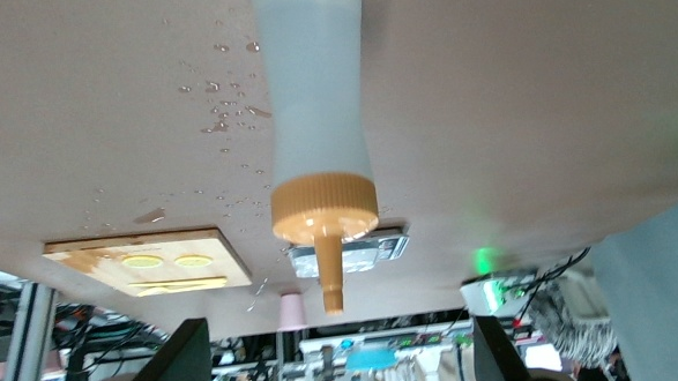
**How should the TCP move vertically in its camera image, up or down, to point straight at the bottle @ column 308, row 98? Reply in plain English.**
Per the wrist feed, pointing the jaws at the bottle @ column 308, row 98 needs a move up.

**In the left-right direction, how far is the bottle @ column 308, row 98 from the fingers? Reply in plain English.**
Measured left/right from the fingertips, the bottle @ column 308, row 98 sits 2.1 cm left.

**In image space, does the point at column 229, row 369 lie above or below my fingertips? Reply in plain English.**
The point at column 229, row 369 appears below the fingertips in the frame.

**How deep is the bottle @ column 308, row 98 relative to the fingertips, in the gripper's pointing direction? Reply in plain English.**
Ignoring sideways offset, the bottle @ column 308, row 98 is ahead of the fingertips along the approach axis by 8.0 cm.

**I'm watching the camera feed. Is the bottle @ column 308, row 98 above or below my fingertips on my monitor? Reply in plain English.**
In the photo, the bottle @ column 308, row 98 is above the fingertips.

